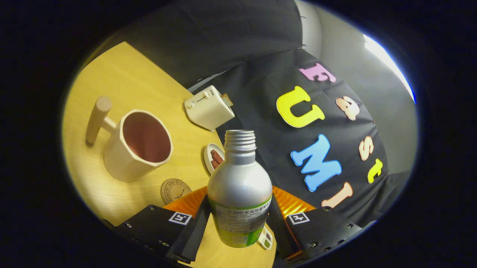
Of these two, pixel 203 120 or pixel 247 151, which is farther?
pixel 203 120

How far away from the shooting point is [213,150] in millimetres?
463

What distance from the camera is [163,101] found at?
1.196ft

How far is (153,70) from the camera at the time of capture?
0.375m

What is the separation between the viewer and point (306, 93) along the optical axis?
752 mm

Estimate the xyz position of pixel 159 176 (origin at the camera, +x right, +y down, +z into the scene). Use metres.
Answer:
(-0.162, 0.087, 0.190)

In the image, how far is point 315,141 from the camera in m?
0.669

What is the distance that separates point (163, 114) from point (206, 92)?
7.83 inches

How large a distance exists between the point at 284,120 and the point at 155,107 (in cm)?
69.7

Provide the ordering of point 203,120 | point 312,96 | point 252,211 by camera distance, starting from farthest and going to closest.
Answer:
1. point 312,96
2. point 203,120
3. point 252,211

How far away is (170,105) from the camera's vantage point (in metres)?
0.409

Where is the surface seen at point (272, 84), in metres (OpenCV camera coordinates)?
(0.233, -0.466, 0.814)

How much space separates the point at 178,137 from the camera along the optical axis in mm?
342

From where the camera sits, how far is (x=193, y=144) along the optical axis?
39.3cm

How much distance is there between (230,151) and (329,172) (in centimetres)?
79.9

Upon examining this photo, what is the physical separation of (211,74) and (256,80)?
40.7 centimetres

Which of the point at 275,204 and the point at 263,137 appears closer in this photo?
the point at 275,204
